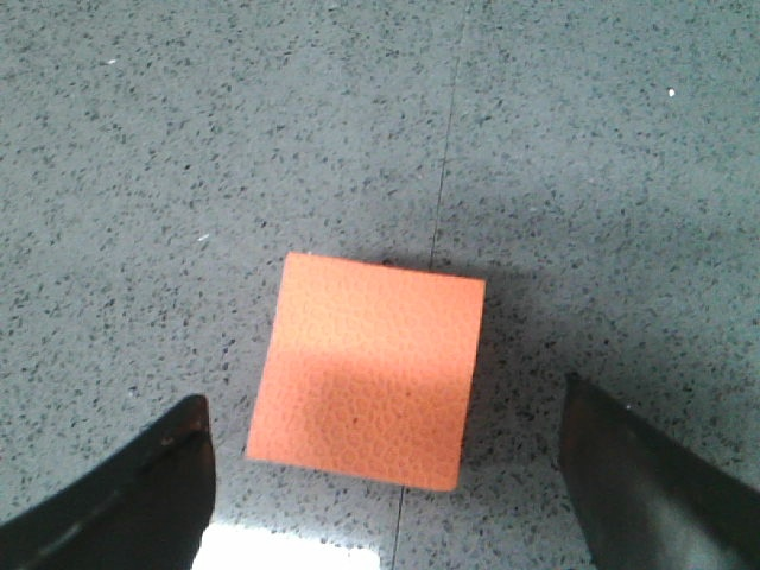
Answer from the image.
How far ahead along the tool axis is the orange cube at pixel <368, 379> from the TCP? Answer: Looks like 49 millimeters.
